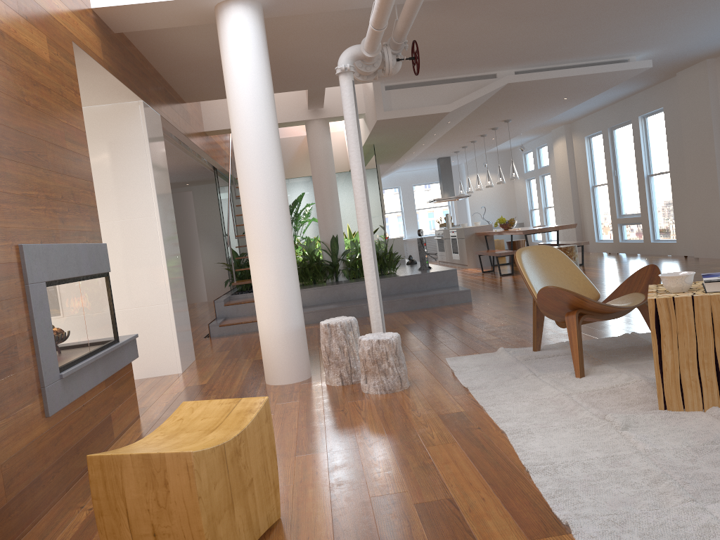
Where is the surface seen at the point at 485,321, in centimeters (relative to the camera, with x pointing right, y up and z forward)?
(118, -49, 587)

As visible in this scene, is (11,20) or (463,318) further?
(463,318)

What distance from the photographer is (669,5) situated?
5.81 m

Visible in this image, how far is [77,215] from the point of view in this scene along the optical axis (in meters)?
3.30

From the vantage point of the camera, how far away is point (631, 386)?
124 inches

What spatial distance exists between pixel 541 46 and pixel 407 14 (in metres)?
3.04

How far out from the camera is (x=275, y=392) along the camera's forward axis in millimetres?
4103

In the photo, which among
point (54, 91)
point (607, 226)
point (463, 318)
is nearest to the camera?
point (54, 91)

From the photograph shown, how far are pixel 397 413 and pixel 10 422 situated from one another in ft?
5.88

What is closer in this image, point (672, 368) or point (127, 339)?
point (672, 368)

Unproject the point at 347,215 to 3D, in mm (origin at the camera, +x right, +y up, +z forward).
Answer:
(-253, 1122, 12840)

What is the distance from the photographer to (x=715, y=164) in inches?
334

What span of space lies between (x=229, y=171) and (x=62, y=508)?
7.82 metres

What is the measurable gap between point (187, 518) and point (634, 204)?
10.9 metres

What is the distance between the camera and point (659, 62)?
324 inches

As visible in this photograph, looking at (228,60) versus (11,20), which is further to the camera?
(228,60)

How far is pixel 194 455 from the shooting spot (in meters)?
1.71

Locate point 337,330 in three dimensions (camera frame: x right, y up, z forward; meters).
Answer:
(-0.14, -0.40, 4.05)

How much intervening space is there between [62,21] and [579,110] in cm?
992

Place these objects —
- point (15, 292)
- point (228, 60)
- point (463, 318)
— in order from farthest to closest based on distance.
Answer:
point (463, 318) → point (228, 60) → point (15, 292)

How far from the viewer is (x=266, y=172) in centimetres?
423

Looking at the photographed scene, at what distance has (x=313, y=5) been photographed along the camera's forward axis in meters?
4.46

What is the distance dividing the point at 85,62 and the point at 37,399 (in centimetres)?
237
